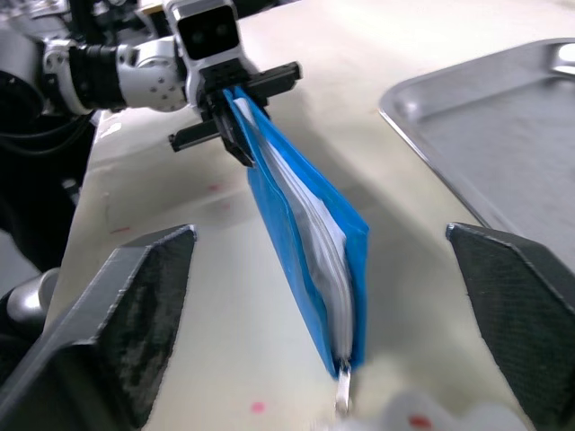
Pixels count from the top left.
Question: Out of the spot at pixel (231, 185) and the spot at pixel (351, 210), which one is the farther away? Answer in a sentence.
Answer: The spot at pixel (231, 185) is further away.

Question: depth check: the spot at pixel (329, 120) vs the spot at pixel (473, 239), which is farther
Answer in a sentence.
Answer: The spot at pixel (329, 120), it's more distant.

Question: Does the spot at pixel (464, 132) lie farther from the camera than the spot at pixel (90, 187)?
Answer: No

